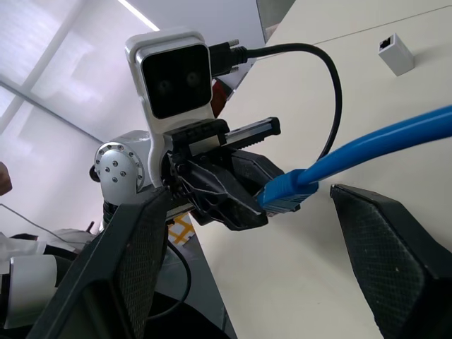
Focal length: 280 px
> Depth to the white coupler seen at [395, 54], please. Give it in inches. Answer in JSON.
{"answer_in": 10.1}
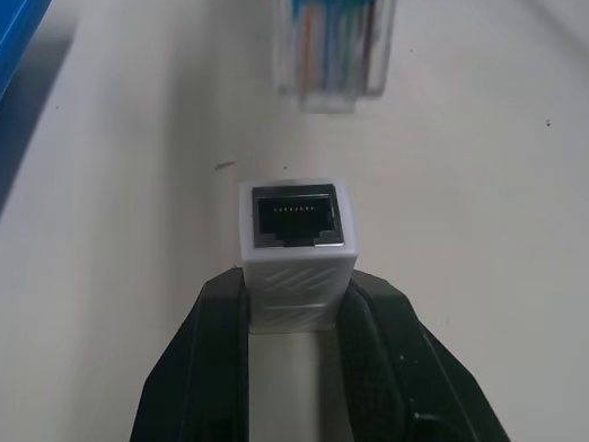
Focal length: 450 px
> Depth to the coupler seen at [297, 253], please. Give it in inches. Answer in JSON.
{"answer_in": 3.1}
